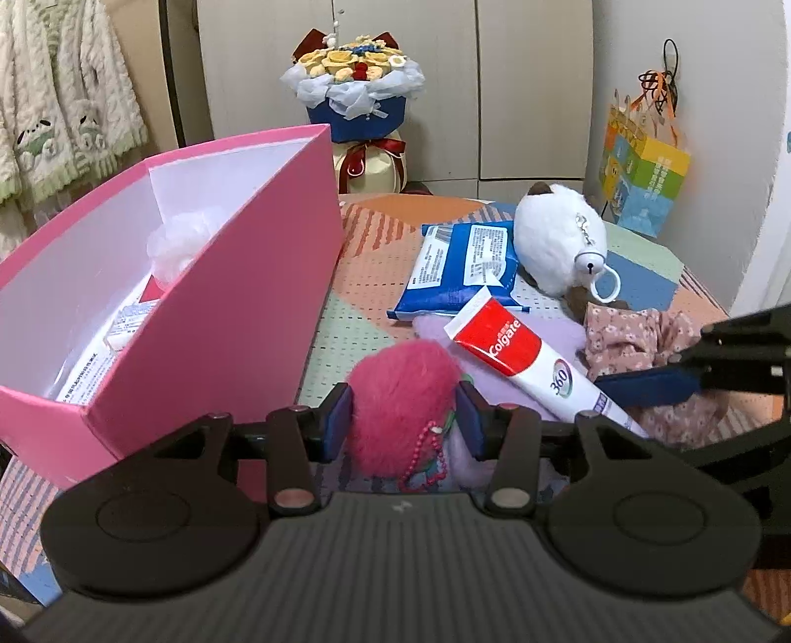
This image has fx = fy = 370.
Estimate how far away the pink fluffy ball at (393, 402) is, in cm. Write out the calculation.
True span ≈ 6.1 cm
Opposite edges: (351, 454), (440, 345)
Span in the image = sqrt((440 - 351)^2 + (454 - 345)^2) = 141 px
Depth = focal length * true span / span in the image = 370 * 6.1 / 141 = 16.0 cm
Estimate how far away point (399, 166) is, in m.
0.749
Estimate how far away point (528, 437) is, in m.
0.087
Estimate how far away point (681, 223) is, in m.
0.572
